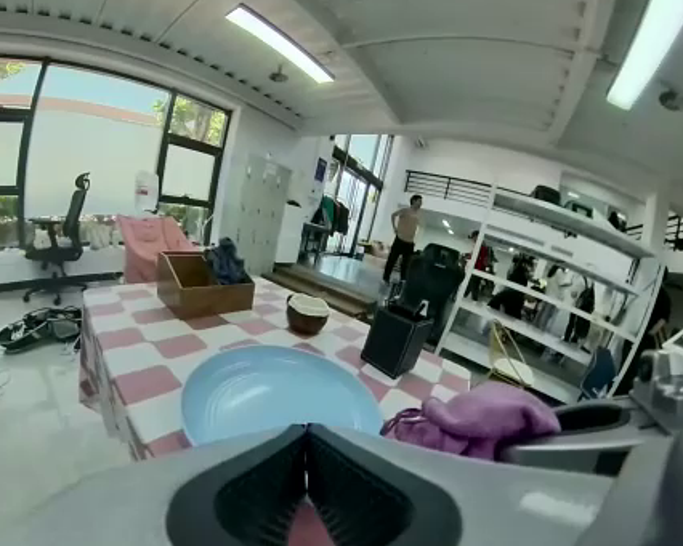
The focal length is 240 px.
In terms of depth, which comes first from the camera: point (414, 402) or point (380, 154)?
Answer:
point (414, 402)
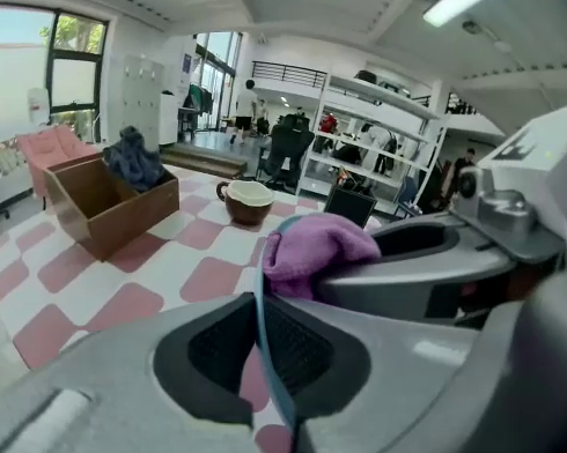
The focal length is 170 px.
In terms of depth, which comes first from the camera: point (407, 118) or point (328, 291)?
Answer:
point (328, 291)
